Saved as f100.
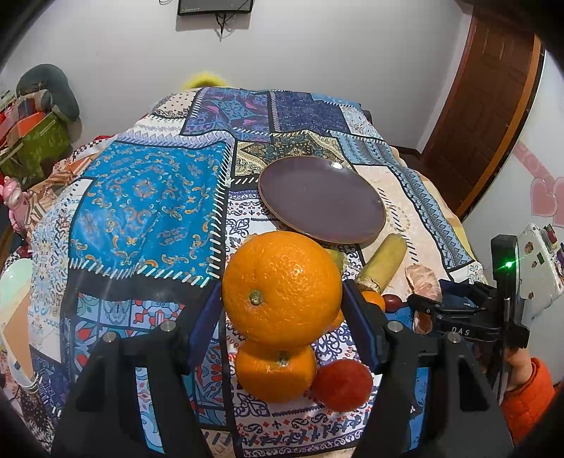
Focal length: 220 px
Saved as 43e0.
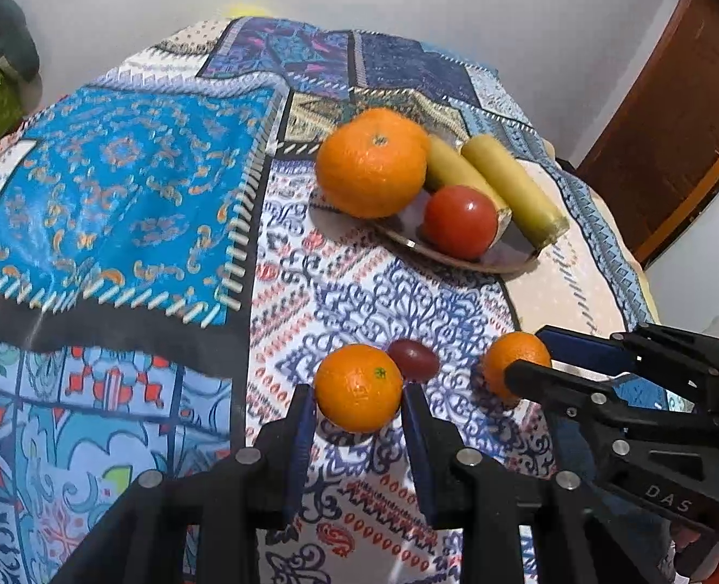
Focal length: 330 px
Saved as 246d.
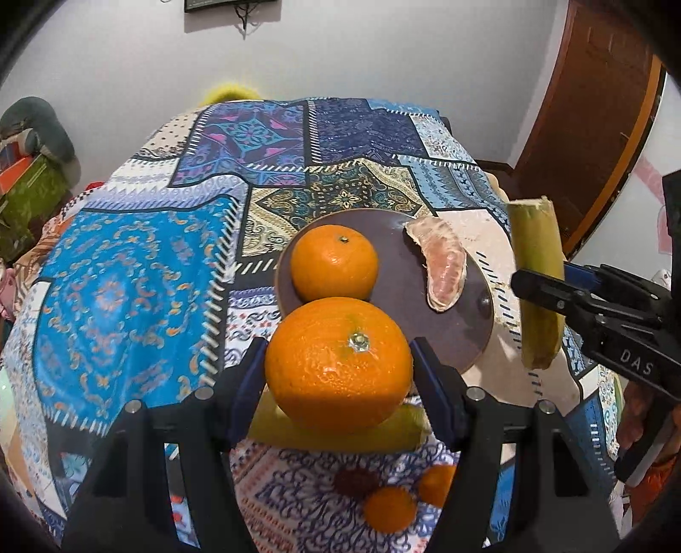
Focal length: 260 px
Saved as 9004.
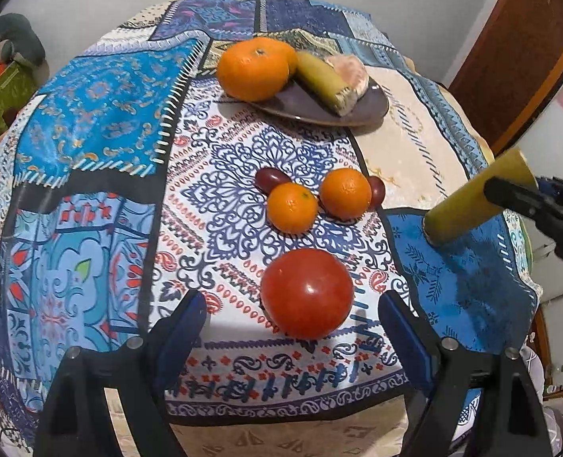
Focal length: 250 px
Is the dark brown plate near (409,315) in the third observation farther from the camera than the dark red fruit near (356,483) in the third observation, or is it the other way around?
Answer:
the dark brown plate
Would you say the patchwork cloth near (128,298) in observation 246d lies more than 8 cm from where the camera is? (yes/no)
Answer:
yes
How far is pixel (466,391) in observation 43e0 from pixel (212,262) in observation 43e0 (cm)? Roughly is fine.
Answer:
roughly 16 cm
